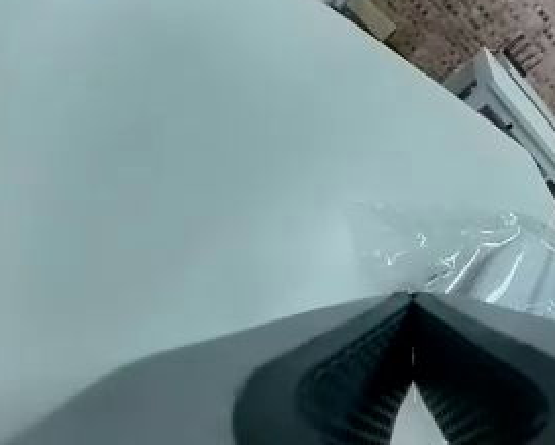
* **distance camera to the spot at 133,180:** 13cm.
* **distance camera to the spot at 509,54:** 171cm.
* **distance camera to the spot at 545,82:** 173cm.
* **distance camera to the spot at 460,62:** 205cm.
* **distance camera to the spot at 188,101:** 16cm.
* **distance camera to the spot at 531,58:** 167cm.
